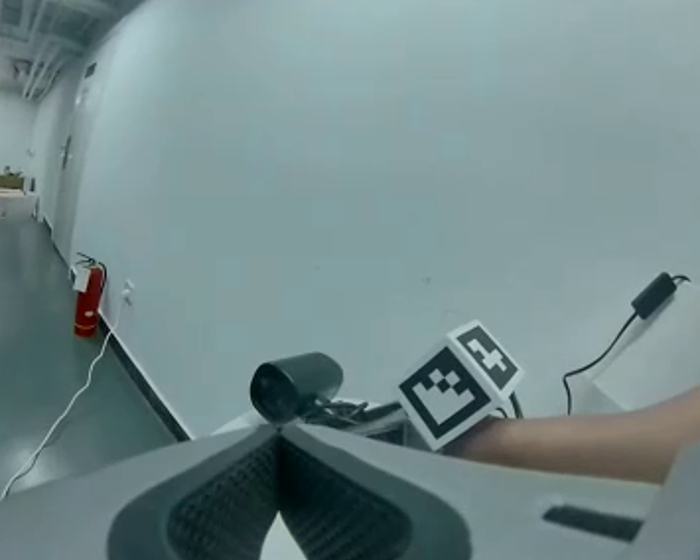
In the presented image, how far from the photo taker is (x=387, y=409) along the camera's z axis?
307 millimetres

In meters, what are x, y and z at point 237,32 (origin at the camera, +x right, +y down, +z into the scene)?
(-0.345, -0.883, 0.821)

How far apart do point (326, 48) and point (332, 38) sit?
0.106ft

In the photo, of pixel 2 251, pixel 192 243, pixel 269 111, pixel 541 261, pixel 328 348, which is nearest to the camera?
pixel 541 261

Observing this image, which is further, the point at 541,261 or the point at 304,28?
the point at 304,28

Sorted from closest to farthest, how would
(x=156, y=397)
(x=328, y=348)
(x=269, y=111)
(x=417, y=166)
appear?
(x=417, y=166) < (x=328, y=348) < (x=269, y=111) < (x=156, y=397)

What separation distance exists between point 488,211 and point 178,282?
0.952 metres

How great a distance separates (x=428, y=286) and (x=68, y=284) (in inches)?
96.18

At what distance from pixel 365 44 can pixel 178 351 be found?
1116mm

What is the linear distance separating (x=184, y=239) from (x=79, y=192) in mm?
1613

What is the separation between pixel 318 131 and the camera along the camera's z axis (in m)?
0.679

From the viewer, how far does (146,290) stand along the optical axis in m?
1.050

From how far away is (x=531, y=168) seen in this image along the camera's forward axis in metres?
0.489

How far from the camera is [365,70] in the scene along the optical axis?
24.50 inches

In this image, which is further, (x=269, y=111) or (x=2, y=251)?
(x=2, y=251)

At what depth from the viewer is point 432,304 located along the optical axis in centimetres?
56.5

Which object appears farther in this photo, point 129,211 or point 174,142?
point 129,211

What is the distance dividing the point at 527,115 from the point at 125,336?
166.8cm

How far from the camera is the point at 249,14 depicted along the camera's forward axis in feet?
2.614

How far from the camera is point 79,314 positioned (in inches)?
46.38

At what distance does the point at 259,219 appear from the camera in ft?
2.488

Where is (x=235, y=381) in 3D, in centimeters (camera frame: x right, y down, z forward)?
(-32.8, 30.3, 80.1)

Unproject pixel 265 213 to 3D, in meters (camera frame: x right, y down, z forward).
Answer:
(-0.218, -0.176, 0.749)
